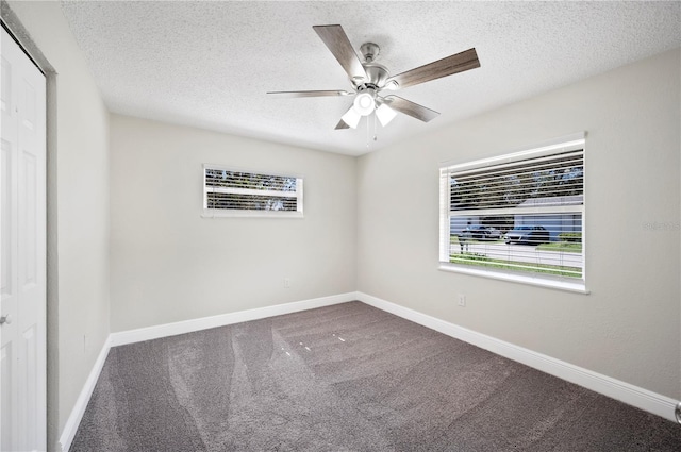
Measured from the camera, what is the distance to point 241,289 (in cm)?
362

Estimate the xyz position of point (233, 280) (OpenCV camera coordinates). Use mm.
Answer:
(-1337, 679, 3566)

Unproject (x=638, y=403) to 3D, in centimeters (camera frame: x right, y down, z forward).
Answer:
(205, 122, 196)

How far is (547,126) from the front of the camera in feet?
8.01

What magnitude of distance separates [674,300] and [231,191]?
13.2ft

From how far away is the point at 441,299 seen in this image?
3.30 metres

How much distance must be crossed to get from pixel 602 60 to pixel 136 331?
4.66 meters

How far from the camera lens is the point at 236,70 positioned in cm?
210

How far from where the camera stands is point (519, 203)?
270 centimetres

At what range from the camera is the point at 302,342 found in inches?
118

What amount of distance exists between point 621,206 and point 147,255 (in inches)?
167

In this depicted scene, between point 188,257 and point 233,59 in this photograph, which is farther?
point 188,257

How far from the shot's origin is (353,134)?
138 inches

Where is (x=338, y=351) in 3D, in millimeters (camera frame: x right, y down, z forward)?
(-16, 1236, 2807)

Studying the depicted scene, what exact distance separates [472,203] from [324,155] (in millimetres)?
2238

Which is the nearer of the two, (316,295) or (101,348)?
(101,348)

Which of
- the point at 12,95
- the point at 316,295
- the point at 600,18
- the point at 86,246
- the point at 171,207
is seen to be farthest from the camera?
the point at 316,295

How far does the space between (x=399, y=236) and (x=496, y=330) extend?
156 cm

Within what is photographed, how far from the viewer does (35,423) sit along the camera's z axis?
1.35 metres

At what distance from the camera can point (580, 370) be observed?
224 centimetres

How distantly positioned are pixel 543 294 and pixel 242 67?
3.04 m

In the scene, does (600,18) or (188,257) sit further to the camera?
(188,257)

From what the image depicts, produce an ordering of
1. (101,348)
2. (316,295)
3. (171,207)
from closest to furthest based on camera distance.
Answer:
(101,348) → (171,207) → (316,295)
